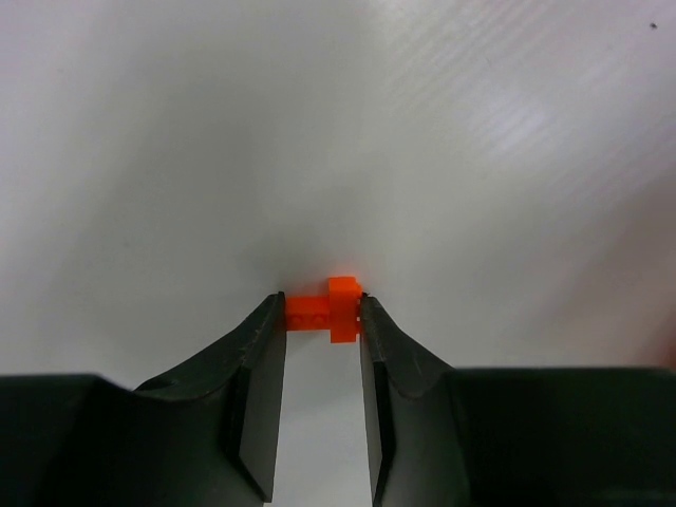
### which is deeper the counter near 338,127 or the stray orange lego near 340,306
the stray orange lego

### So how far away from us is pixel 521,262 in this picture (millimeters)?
approx. 149 mm

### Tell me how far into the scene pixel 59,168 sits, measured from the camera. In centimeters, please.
approx. 12.1 cm

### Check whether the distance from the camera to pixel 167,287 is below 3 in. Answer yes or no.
no

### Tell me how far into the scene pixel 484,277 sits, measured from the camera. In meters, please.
approx. 0.151 m

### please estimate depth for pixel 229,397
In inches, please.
approx. 2.8 in

